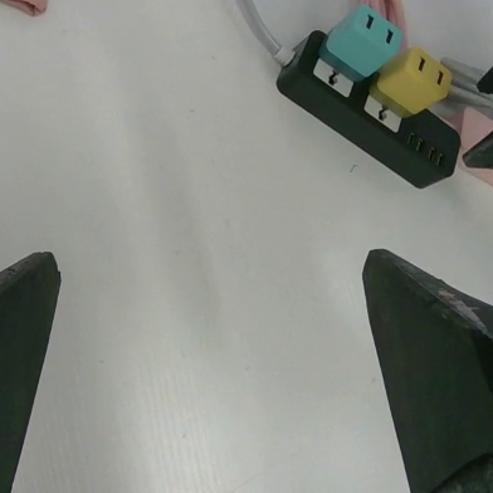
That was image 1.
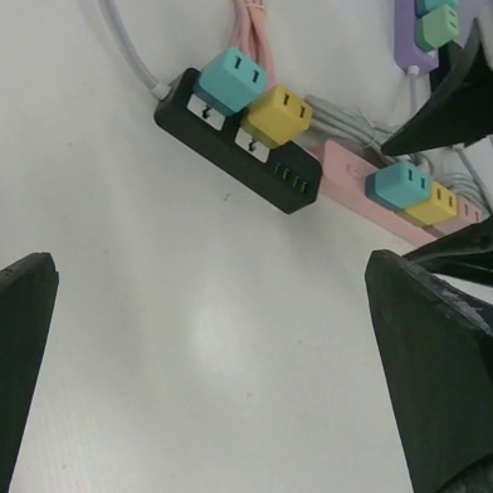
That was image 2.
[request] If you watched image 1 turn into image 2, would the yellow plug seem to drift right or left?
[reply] left
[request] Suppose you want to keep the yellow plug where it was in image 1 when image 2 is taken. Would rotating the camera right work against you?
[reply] yes
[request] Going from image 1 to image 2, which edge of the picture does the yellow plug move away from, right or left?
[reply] right
